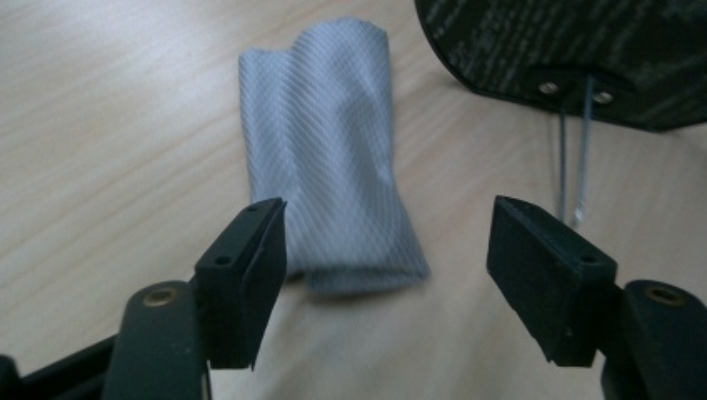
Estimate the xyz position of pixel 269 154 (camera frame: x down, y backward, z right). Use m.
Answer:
(-0.021, -0.162, -0.038)

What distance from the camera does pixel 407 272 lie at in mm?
136

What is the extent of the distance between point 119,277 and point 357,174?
9.7cm

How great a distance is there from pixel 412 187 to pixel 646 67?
0.349 feet

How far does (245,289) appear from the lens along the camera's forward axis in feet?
0.23

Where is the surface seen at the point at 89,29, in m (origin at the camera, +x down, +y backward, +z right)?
(-0.092, -0.192, -0.141)

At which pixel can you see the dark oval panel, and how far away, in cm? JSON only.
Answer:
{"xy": [584, 50], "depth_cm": 14.7}

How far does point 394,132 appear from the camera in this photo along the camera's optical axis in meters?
0.17

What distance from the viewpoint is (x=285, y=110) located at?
175 mm

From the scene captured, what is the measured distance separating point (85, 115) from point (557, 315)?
0.20 metres

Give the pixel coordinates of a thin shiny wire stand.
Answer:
[584, 152]

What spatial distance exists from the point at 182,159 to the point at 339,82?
0.258ft

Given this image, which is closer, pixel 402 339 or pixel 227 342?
pixel 227 342

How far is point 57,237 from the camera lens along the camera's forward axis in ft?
0.45

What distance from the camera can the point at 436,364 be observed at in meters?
0.12

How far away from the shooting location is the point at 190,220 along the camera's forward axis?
14.3 cm

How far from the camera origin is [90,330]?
0.396 ft

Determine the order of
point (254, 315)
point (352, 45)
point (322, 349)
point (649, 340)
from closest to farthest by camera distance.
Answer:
point (649, 340) → point (254, 315) → point (322, 349) → point (352, 45)

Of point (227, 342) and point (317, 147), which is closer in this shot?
point (227, 342)
